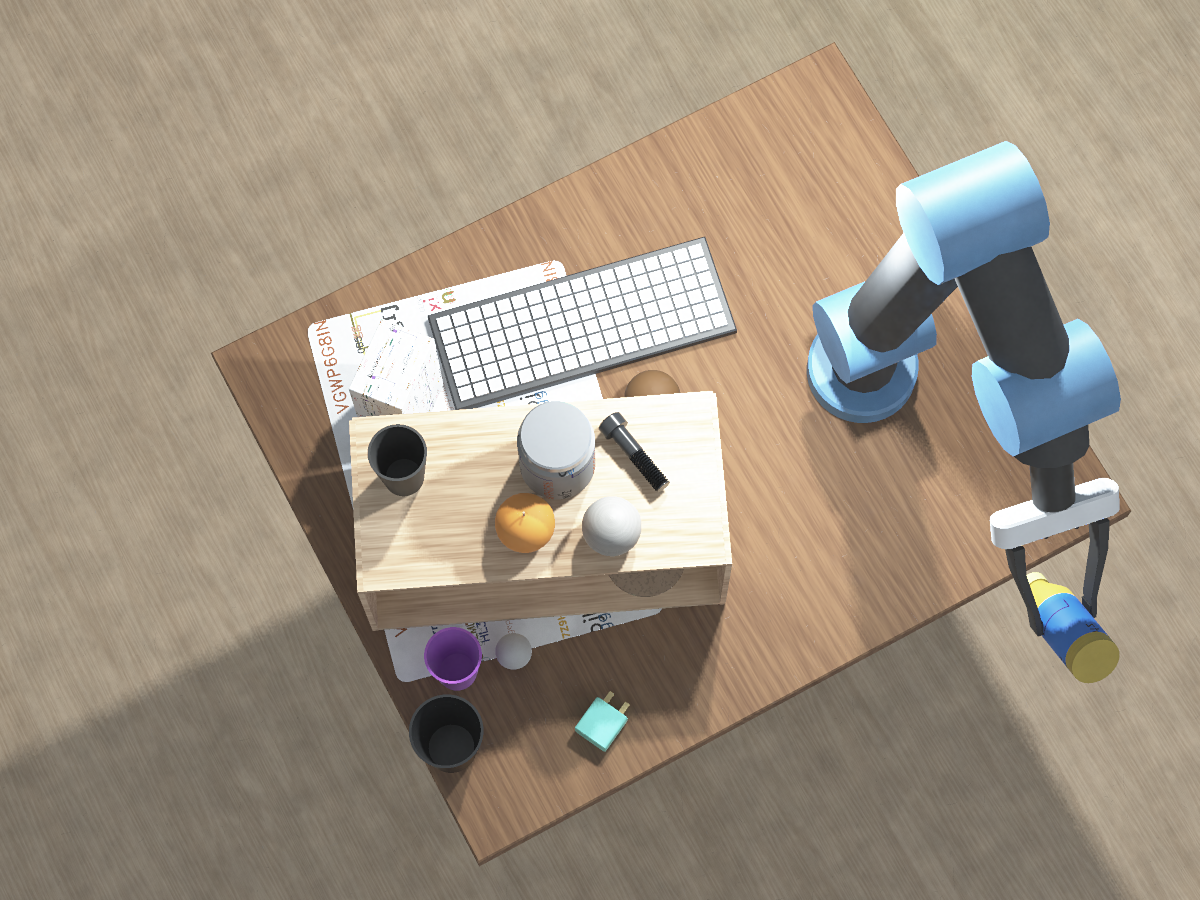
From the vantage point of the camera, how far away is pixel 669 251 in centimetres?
305.7

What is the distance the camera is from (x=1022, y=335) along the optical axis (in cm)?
236.7

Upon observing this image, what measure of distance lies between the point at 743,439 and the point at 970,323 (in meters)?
0.319

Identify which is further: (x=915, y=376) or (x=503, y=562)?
(x=915, y=376)

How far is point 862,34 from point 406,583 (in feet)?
5.887

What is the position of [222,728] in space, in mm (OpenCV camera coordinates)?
(-585, 432, 3833)

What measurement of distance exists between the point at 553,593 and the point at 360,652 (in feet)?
3.280

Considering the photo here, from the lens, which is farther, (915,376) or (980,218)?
(915,376)

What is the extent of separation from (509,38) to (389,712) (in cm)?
117.3

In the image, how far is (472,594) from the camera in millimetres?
2933

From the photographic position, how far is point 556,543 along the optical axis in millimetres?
2769

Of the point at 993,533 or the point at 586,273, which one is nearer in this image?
the point at 993,533

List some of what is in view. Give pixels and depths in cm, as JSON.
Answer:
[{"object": "bottle", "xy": [1073, 632], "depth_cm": 254.7}, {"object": "cup", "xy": [453, 657], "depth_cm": 291.3}]

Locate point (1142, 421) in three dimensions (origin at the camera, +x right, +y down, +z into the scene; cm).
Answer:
(87.3, -4.6, 397.6)

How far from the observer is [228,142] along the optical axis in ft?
13.571

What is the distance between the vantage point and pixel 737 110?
313.1 cm

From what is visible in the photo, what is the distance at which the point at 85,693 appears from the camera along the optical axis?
385.1 cm

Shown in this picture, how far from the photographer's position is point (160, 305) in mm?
4048
